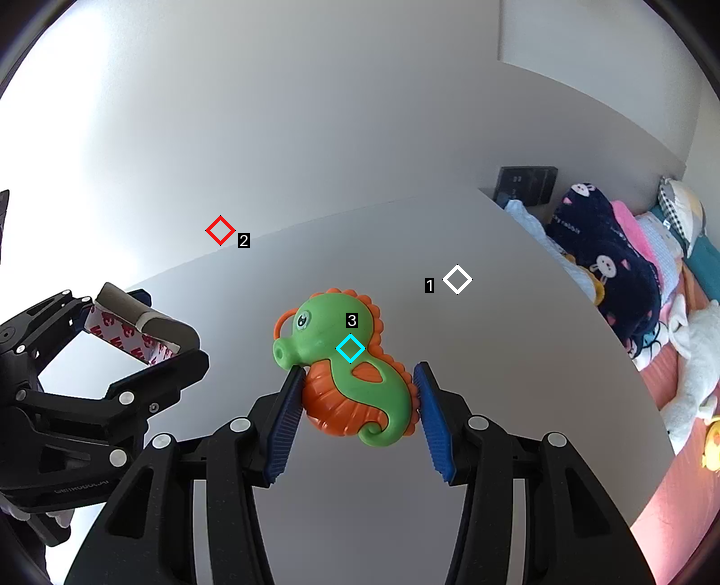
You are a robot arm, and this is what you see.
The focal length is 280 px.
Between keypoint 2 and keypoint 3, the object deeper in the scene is keypoint 2.
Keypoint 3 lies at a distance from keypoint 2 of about twenty-eight centimetres.
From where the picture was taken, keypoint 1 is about twenty-eight centimetres away.
